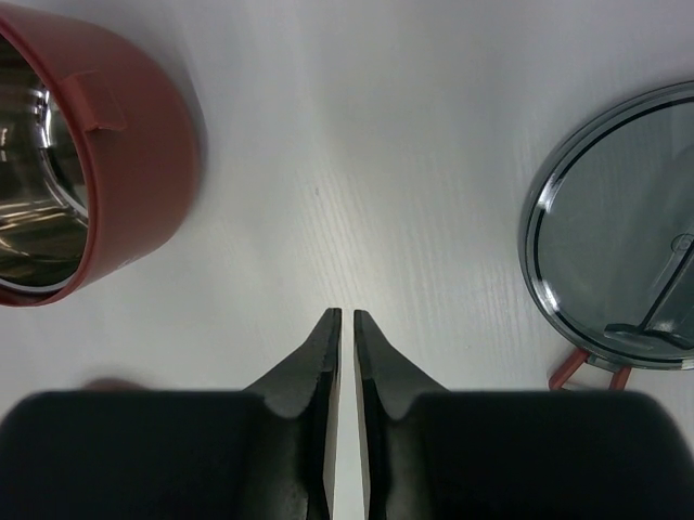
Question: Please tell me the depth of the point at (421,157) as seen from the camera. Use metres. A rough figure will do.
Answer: approximately 0.23 metres

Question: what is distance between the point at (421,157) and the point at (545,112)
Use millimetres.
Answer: approximately 65 millimetres

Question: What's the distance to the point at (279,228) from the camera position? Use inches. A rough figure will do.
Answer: approximately 11 inches

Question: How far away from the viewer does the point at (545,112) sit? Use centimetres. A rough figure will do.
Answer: approximately 21 centimetres

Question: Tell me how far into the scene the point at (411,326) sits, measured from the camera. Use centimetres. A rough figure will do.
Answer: approximately 27 centimetres

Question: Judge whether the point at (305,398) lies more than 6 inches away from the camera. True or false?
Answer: false

